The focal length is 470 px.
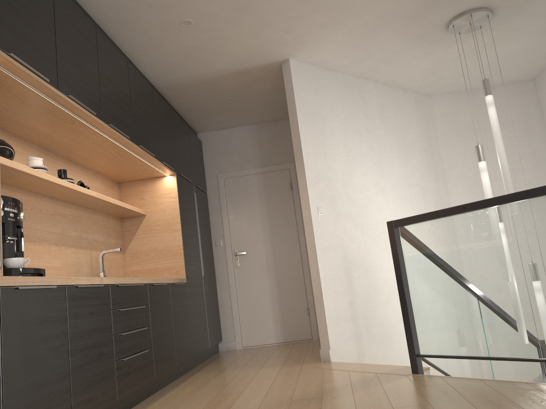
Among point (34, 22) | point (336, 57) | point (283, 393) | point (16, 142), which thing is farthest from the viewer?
point (336, 57)

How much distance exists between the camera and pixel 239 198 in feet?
19.2

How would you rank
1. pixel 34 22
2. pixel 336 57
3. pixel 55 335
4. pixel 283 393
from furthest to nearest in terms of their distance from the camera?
pixel 336 57 > pixel 283 393 > pixel 34 22 > pixel 55 335

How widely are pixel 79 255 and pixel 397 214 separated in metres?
3.04

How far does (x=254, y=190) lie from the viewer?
5.83 metres

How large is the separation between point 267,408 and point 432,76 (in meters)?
4.00

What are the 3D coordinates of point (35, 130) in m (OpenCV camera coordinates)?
(-1.57, -0.49, 3.14)

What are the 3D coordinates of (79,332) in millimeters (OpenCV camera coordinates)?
(-1029, 683, 2518)

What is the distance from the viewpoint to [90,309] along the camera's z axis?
2.66 meters

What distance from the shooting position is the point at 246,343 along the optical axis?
18.2 feet

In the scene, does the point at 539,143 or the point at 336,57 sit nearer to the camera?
the point at 336,57

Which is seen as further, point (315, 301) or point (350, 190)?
point (350, 190)

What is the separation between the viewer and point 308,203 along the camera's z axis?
4.13 metres

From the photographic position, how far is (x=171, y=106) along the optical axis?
5.05 m

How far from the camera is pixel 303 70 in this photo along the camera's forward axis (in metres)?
4.44

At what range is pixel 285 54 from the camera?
4262 millimetres

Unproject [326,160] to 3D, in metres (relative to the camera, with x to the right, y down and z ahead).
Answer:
(0.49, -0.41, 4.36)

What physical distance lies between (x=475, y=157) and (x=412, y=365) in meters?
3.34

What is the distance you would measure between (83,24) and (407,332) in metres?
2.93

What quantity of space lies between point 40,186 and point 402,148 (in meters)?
3.62

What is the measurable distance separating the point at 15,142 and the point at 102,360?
1.58m

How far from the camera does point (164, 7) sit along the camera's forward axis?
11.0 feet
